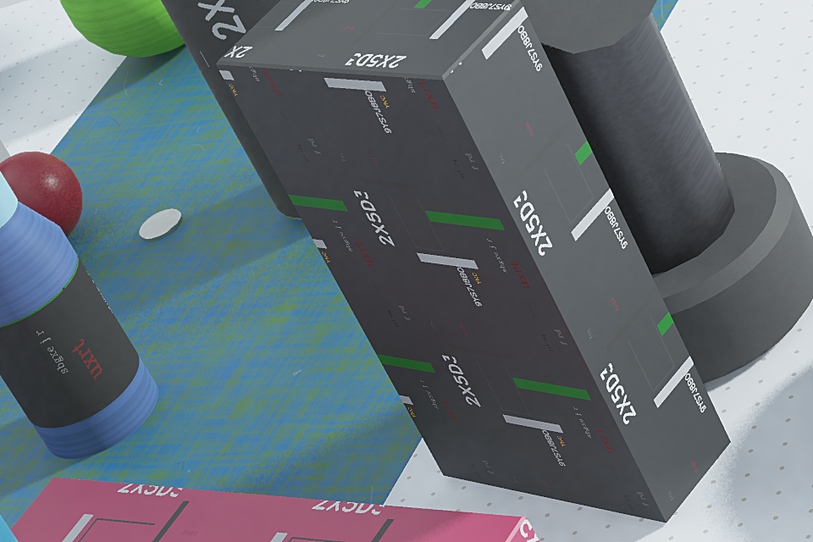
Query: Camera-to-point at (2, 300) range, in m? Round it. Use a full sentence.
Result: The distance between the lens and the point at (2, 300) is 0.94 m.
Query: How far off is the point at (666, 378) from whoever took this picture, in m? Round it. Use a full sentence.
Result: Looking through the camera, the point at (666, 378) is about 0.81 m away.
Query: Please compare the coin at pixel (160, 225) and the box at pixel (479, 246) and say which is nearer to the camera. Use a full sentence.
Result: Of the coin at pixel (160, 225) and the box at pixel (479, 246), the camera is closer to the box.
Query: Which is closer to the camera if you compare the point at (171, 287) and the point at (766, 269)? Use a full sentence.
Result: From the camera's viewpoint, the closer of the point at (171, 287) and the point at (766, 269) is the point at (766, 269).
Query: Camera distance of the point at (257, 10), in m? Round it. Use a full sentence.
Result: Judging by eye, the point at (257, 10) is 0.99 m from the camera.
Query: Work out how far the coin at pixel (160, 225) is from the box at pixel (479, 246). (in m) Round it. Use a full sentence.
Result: As the crow flies, the coin at pixel (160, 225) to the box at pixel (479, 246) is 0.34 m.
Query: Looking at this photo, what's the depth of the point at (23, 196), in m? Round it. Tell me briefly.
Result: The point at (23, 196) is at a depth of 1.09 m.
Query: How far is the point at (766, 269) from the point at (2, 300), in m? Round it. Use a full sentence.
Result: Measured point to point, the point at (766, 269) and the point at (2, 300) are 0.27 m apart.
